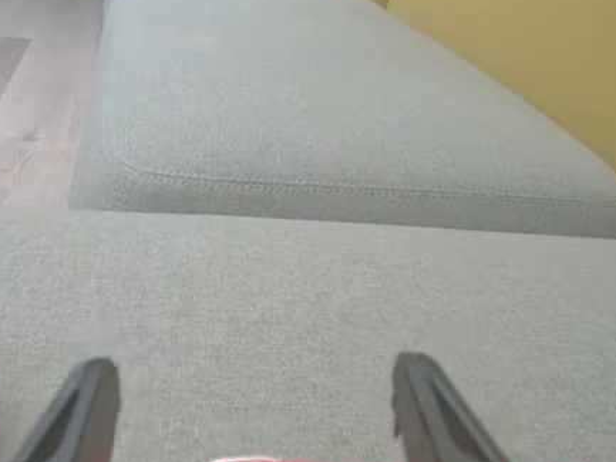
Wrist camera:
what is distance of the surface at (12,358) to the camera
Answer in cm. 28.0 centimeters
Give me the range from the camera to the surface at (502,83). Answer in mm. 1098 millimeters
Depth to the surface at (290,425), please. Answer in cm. 26.6 centimeters
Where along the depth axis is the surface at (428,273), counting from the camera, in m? 0.405 meters
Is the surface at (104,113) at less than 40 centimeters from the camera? no
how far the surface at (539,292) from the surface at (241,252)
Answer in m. 0.169 meters
